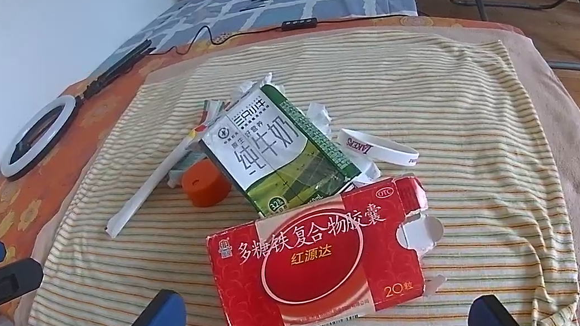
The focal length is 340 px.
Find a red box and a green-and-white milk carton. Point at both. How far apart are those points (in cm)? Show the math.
Red box: pixel (316, 257), depth ≈ 22.0 cm
Green-and-white milk carton: pixel (278, 151), depth ≈ 26.1 cm
Gap in the image plane ≈ 8.0 cm
Depth gap = 26.1 − 22.0 = 4.1 cm
Distance = √(gap in the image plane² + depth gap²) = √(8.0² + 4.1²) = 9.0 cm
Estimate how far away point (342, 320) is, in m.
0.226
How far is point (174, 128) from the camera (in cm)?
41.9
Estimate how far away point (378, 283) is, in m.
0.216
